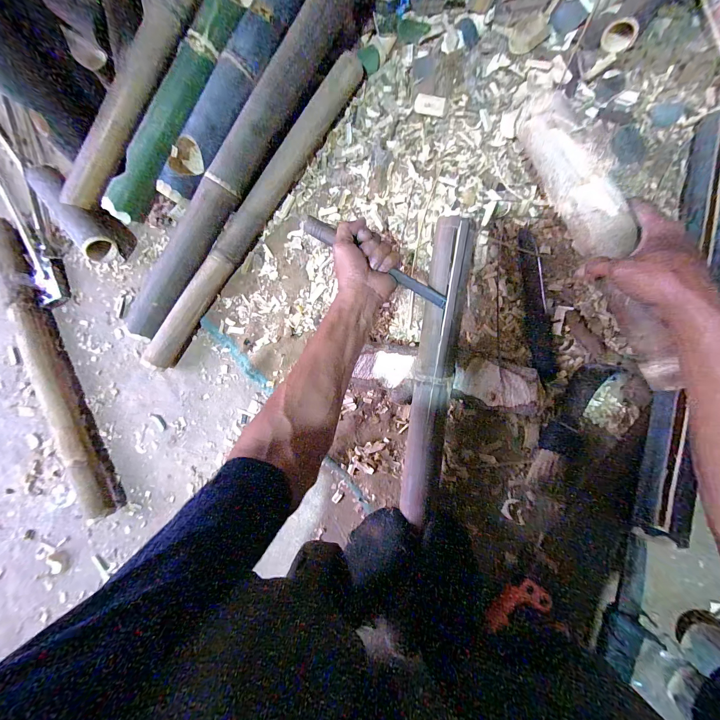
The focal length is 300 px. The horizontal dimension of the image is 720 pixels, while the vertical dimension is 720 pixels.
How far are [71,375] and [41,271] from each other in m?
0.225

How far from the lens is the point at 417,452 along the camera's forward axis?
446mm

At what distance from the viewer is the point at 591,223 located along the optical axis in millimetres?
378

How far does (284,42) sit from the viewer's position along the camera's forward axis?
0.477 meters

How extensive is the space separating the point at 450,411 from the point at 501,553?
0.756 feet

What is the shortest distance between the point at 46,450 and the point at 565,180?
3.317 ft

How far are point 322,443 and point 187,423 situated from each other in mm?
381

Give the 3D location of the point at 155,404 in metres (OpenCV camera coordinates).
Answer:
(-0.396, 0.086, 0.587)

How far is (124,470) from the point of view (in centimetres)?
58.0

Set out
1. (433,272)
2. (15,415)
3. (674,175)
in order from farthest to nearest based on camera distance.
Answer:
1. (15,415)
2. (674,175)
3. (433,272)

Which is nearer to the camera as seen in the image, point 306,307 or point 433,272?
point 433,272

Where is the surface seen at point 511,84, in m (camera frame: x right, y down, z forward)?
(0.265, -0.482, 0.529)

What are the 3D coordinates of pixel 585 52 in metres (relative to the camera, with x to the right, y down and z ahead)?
(0.376, -0.515, 0.506)

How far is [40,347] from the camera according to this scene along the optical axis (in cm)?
59.4

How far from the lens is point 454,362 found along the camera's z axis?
0.460 meters

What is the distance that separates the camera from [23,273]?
0.611m

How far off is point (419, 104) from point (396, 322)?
1.307ft

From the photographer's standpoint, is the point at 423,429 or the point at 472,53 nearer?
the point at 423,429

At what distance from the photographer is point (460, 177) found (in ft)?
1.736

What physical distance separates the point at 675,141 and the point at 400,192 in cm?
45.0

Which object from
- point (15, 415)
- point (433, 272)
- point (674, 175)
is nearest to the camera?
point (433, 272)

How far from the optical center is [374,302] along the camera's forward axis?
0.411m
